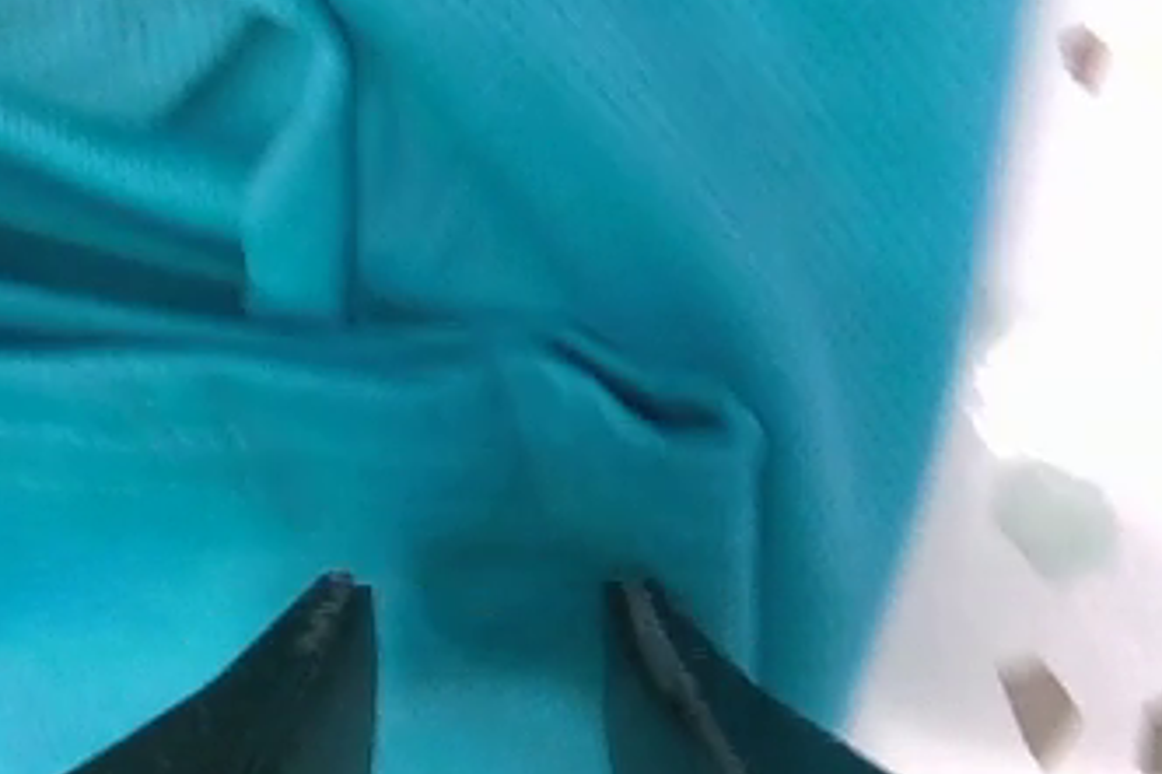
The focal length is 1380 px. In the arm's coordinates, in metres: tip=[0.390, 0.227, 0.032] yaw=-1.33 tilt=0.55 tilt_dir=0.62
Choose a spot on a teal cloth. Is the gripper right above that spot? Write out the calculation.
Teal cloth: at (68, 113)
Where the gripper would land: (497, 581)
Error right in the image ~ -0.045 m
Error up in the image ~ 0.051 m
Image right, in the arm's axes = (cos(yaw), sin(yaw)) = (cos(-1.33), sin(-1.33)) = (0.238, -0.971)
Image up, in the arm's axes = (-sin(yaw), cos(yaw)) = (0.971, 0.238)
Move = error right * image right + error up * image up = -0.045 * (0.238, -0.971) + 0.051 * (0.971, 0.238) = (0.039, 0.056) m
Target = tip + move = (0.390, 0.227) + (0.039, 0.056) = (0.429, 0.283) m
Distance to move = sqrt(0.039**2 + 0.056**2) = 0.068 m
Lined up (within 0.02 m)? 0.068 >= 0.02, so no
